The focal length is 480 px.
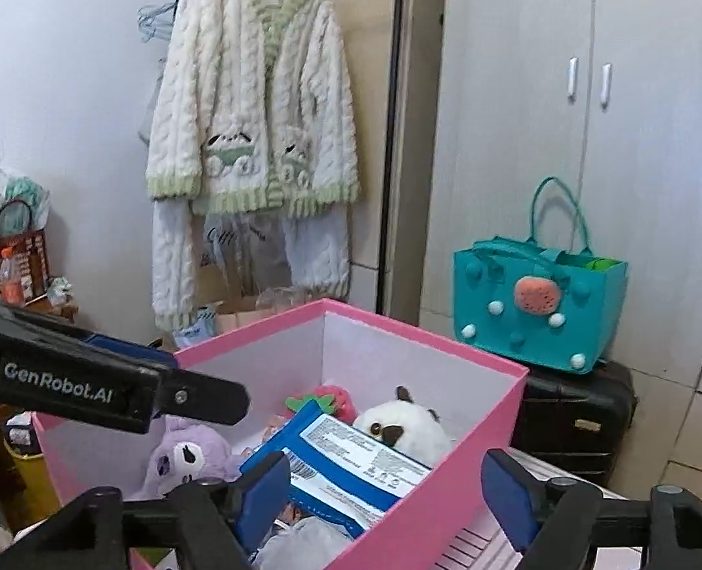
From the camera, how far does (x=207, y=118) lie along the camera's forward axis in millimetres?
1043

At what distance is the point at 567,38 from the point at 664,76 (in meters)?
0.220

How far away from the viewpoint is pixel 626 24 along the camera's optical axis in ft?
2.540

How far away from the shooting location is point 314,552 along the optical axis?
240 mm

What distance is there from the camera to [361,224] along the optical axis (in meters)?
1.418

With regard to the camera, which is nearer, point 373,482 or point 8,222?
point 373,482

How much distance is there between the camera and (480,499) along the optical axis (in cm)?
33.7

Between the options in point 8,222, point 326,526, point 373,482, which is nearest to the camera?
point 326,526

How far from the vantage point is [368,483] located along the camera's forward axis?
0.295 m

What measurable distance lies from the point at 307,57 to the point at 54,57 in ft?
2.744

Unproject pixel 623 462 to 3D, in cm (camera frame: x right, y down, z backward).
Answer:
(64.6, 40.6, -95.6)

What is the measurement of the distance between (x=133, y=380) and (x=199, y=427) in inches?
7.95

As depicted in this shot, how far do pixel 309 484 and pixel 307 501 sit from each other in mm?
11

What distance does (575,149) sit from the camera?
35.78 inches

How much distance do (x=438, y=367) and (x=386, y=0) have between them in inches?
46.62

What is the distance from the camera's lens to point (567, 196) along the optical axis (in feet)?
3.069

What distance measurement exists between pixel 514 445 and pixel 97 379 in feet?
2.884

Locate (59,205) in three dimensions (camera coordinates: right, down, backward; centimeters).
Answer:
(-95.6, -29.2, -136.8)

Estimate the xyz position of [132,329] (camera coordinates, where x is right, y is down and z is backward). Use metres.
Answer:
(-0.814, 0.144, -1.662)

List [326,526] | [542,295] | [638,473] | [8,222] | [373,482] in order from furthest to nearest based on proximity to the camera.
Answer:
1. [8,222]
2. [638,473]
3. [542,295]
4. [373,482]
5. [326,526]

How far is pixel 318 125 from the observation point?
124.1 cm

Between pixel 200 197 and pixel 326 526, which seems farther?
pixel 200 197
